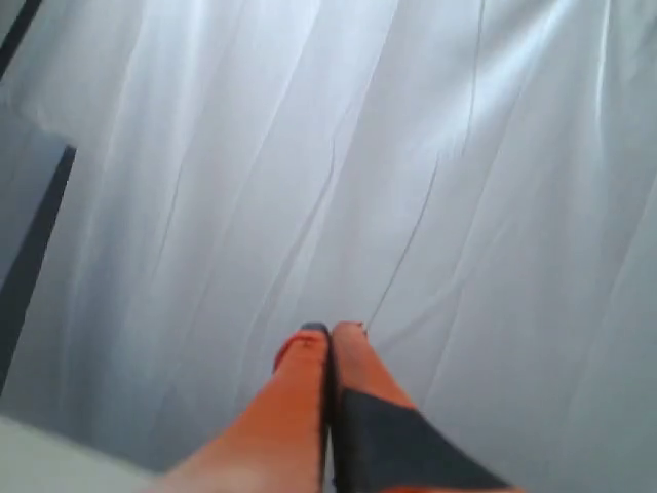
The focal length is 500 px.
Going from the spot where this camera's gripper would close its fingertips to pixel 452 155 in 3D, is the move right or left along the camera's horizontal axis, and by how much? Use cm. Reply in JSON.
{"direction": "right", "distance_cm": 19.9}

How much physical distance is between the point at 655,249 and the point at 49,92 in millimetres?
999

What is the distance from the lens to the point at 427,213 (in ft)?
2.661

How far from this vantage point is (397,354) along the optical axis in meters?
0.815

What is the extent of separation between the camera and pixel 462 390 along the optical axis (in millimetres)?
813

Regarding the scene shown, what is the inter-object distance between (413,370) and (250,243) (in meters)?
0.331

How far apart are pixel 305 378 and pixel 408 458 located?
27 mm

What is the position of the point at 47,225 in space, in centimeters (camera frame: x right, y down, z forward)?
(-47.0, 0.3, 86.1)

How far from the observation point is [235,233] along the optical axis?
2.674 feet

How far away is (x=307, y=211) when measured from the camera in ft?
2.669

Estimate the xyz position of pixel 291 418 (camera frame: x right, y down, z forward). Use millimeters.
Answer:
(-5, 29, 76)

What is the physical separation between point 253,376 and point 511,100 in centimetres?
60.4

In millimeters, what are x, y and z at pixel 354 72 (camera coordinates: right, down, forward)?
(45, -243, 812)

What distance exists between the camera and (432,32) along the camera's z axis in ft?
2.662

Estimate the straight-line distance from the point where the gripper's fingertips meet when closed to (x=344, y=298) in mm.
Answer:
701

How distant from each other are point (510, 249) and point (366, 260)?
22.9 cm

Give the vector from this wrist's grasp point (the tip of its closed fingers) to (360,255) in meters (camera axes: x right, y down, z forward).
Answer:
(0.053, 0.019, 0.694)

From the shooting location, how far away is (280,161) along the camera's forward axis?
0.814 metres

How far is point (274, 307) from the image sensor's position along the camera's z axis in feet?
2.675

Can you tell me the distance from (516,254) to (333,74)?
0.411 m

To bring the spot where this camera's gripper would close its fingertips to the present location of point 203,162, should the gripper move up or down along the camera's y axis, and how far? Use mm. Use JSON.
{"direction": "up", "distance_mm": 130}

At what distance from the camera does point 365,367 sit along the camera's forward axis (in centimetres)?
9.3
